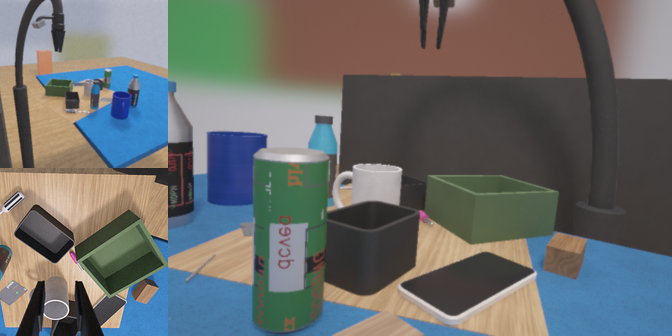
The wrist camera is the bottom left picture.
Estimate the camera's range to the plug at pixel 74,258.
0.464 metres, roughly.
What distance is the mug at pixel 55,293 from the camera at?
0.436 metres from the camera.
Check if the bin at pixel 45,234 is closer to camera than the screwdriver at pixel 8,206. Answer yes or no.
No.
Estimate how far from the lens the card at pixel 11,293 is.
Roughly 0.509 metres.
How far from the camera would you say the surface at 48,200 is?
I'd say 0.400 metres.
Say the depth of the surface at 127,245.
I'd estimate 0.474 metres.
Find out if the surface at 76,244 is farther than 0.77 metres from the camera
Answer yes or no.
No.
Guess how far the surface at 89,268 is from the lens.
0.433 metres.
